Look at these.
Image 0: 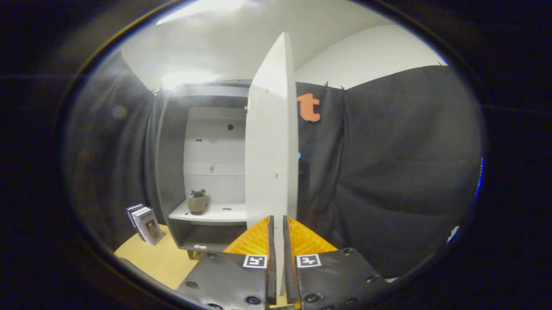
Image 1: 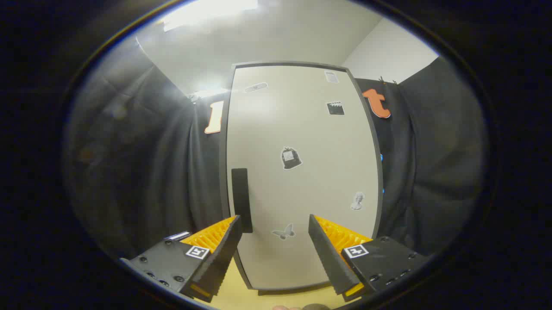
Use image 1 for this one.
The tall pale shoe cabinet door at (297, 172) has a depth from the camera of 25 centimeters.
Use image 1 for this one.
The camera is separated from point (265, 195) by 24 centimeters.
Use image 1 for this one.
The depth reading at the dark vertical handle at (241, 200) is 23 centimeters.
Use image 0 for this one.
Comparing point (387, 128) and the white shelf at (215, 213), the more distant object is point (387, 128).
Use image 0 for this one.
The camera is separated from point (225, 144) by 73 centimeters.
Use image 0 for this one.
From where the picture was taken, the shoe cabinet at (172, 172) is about 48 centimeters away.
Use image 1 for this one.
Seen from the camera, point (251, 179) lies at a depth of 25 centimeters.
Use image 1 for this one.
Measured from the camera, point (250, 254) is 22 centimeters away.
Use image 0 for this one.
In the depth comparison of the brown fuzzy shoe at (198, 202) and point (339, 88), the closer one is the brown fuzzy shoe at (198, 202).
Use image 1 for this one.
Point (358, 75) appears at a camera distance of 112 centimeters.
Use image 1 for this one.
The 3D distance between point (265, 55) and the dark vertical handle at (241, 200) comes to 192 centimeters.
